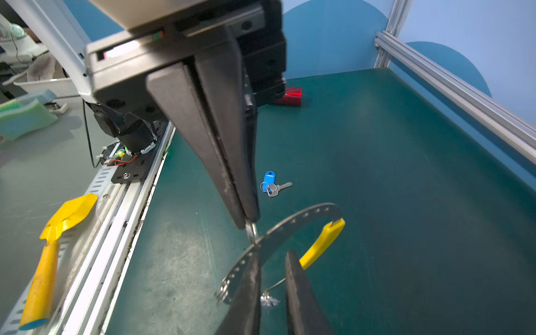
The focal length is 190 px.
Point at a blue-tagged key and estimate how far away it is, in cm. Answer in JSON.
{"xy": [268, 180], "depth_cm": 39.2}
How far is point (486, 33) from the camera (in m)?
0.406
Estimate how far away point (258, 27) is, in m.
0.093
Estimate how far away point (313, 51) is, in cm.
65.7
